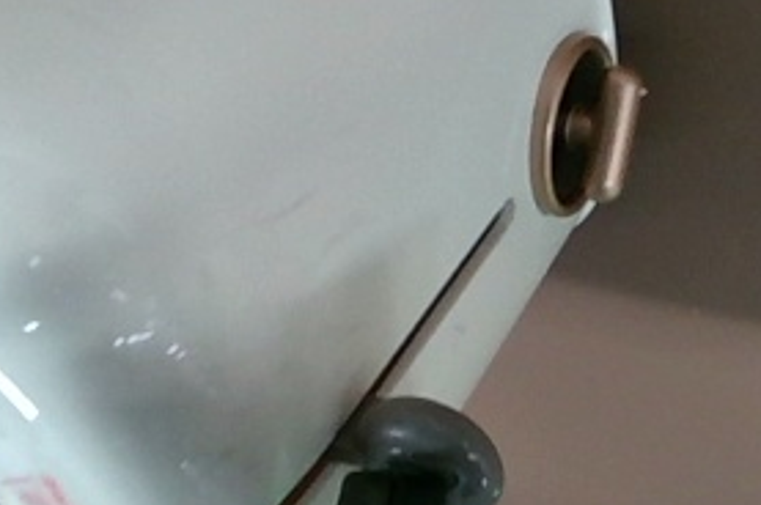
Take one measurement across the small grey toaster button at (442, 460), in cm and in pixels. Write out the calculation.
True size: about 2.4 cm
Opposite edges: (362, 414), (500, 493)
Size in the image = sqrt((500 - 362)^2 + (493 - 414)^2) = 159 px
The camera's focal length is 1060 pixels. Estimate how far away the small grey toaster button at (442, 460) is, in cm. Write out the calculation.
Distance = focal length * true size / size in the image = 1060 * 2.4 / 159 = 16.0 cm
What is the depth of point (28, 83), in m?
0.147
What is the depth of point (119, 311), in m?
0.137
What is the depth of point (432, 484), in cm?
14.7
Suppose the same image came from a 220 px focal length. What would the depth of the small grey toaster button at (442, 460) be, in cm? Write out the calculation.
Distance = focal length * true size / size in the image = 220 * 2.4 / 159 = 3.3 cm
